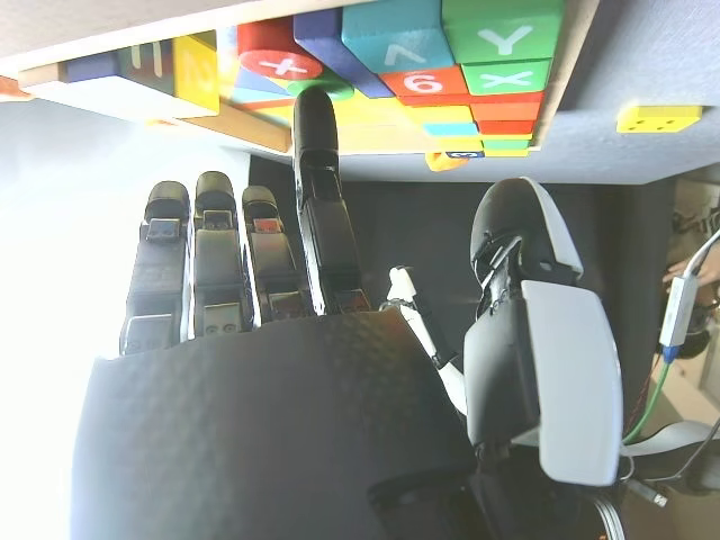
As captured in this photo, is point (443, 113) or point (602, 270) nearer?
point (443, 113)

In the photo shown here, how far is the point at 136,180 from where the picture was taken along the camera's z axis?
408 millimetres

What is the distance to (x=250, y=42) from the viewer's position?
112 mm

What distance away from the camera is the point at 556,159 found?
433 mm

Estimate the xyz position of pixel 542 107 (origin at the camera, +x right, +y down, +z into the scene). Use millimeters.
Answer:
(87, -88, 169)

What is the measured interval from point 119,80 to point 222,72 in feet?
0.30

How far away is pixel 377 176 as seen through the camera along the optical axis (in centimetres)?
65.7

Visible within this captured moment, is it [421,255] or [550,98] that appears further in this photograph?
[421,255]

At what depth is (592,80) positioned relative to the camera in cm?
20.6

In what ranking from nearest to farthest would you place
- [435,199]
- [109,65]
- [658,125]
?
[109,65], [658,125], [435,199]

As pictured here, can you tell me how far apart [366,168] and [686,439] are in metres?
0.59

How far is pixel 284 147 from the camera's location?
335mm

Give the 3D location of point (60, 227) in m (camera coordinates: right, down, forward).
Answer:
(-0.321, -0.065, 0.365)

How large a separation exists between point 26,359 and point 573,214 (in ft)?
3.37

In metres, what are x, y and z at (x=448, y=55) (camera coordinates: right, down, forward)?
(0.027, -0.075, 0.112)

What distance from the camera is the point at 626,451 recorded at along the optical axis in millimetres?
450

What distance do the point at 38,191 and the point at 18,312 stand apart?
0.414ft

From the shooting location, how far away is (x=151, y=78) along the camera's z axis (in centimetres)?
14.8

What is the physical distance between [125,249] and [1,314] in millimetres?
135

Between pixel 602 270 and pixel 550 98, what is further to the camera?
pixel 602 270

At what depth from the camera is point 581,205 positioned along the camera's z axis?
840 mm

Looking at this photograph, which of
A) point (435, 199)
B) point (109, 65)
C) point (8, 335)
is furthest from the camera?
point (435, 199)

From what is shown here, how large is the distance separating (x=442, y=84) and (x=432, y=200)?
612mm
